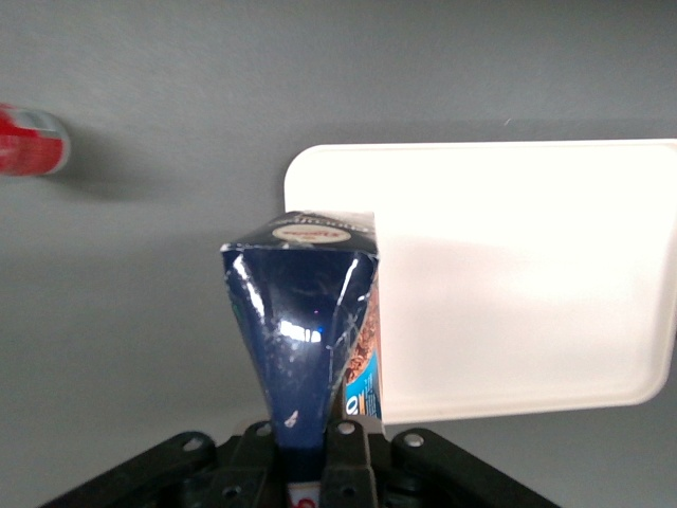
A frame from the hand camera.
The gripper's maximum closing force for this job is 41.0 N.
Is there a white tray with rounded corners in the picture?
Yes, there is.

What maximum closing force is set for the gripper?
41.0 N

At what distance from the camera does the point at x=430, y=412 appear?
35.2 cm

how far between the point at x=412, y=149 and the point at x=143, y=18
20.0 cm

Determine whether the point at x=609, y=138 or the cookie box at pixel x=307, y=316 is closer to the camera.
the cookie box at pixel x=307, y=316

How far is the point at x=372, y=447 from the cookie box at pixel x=307, y=316?
4.3 cm

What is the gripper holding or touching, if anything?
It appears to be holding a shiny dark blue package.

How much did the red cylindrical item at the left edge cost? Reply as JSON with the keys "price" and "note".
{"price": null, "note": "The price can't be told from the photo."}

